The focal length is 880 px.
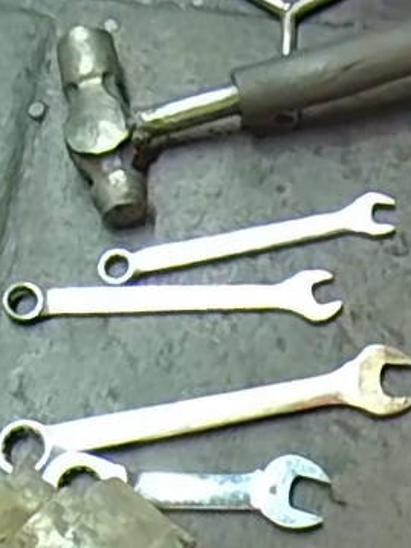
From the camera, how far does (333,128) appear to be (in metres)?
0.50

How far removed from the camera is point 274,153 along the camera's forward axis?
49.2 centimetres

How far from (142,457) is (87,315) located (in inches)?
3.17

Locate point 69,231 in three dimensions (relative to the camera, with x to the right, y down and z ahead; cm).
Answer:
(-7.2, -2.2, 47.4)

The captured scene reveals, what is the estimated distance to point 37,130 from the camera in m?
0.50

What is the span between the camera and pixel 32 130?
501 millimetres

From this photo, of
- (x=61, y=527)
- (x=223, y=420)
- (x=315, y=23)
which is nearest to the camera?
(x=61, y=527)

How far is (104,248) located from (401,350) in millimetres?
163

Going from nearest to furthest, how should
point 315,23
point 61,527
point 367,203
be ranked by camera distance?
1. point 61,527
2. point 367,203
3. point 315,23

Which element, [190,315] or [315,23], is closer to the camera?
[190,315]

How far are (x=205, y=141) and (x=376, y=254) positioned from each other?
11.2 centimetres

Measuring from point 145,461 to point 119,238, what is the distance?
123mm

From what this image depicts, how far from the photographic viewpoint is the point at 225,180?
18.97 inches

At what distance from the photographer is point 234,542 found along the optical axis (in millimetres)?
406

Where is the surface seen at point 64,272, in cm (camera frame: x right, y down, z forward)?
(-7.3, 0.0, 46.3)

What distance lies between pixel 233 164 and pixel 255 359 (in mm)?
112

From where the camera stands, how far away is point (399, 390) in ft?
1.45

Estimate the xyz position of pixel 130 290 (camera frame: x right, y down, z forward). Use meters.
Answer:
(-0.038, 0.009, 0.452)

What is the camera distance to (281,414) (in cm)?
42.5

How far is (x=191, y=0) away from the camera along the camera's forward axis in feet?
1.76

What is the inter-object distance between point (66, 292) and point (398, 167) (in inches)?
7.61

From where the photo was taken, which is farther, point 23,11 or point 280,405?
point 23,11

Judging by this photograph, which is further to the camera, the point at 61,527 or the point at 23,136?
the point at 23,136
